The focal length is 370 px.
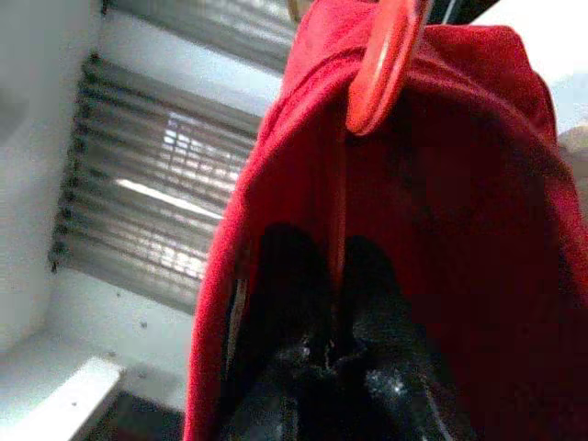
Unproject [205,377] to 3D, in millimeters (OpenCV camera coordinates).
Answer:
(-14, 25, 57)

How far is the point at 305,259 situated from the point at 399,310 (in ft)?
0.066

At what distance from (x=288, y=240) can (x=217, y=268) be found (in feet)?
0.074

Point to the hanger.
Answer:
(342,210)

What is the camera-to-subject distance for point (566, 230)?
0.239 feet

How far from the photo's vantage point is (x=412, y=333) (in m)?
0.060

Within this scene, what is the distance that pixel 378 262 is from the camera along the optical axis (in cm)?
7.3

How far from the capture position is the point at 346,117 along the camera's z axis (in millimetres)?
65

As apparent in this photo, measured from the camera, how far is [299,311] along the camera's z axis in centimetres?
6.2

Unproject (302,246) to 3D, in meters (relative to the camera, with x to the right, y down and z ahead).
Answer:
(0.002, 0.006, 0.076)

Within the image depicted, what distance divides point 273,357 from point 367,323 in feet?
0.054

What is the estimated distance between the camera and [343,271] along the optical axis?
0.072 metres

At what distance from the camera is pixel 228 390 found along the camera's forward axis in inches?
2.31

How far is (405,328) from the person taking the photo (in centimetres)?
6.1

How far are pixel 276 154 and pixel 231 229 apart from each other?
0.053ft
